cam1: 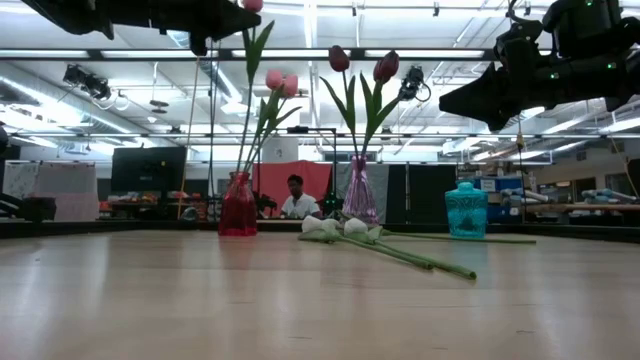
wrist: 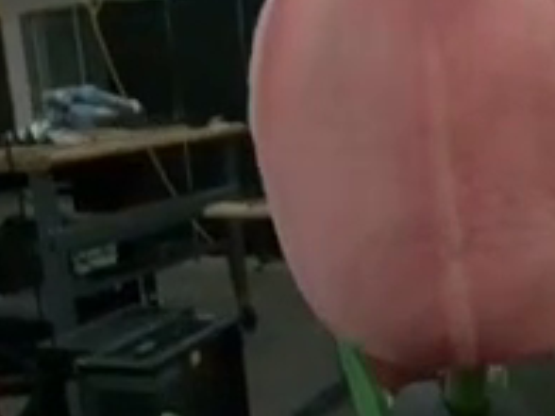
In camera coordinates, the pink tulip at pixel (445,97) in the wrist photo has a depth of 0.09 meters.
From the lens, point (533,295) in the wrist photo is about 0.09 meters away.
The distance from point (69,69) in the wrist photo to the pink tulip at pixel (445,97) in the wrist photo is 5.28 meters.
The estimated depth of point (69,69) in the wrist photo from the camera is 5.20 meters.
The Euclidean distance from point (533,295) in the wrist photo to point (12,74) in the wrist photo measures 5.40 meters.
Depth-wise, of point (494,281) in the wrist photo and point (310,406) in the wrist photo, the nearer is point (494,281) in the wrist photo.
